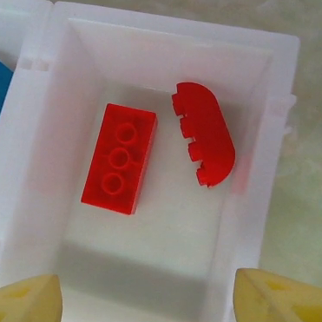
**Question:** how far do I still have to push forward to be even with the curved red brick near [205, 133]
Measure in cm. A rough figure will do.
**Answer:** Around 11 centimetres forward.

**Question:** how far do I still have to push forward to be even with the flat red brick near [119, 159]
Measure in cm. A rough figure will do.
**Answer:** Around 12 centimetres forward.

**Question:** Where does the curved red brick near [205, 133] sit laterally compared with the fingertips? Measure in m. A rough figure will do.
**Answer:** Close to 0.04 metres to the right.

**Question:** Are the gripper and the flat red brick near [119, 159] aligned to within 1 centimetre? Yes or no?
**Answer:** No

